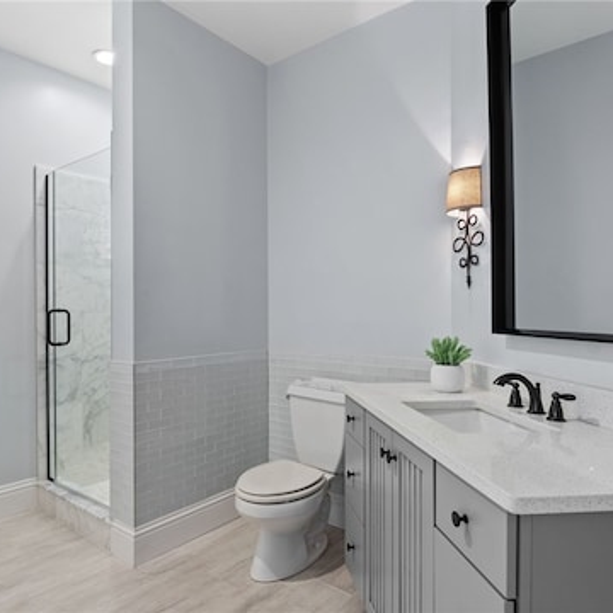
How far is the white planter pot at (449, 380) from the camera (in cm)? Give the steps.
Edges: (429, 378), (465, 378)
True size ≈ 13.6 cm
Size in the image = 465 − 429 = 36 px
Focal length ≈ 500 px
Depth = focal length × true size / size in the image = 500 × 13.6 / 36 = 188.9 cm
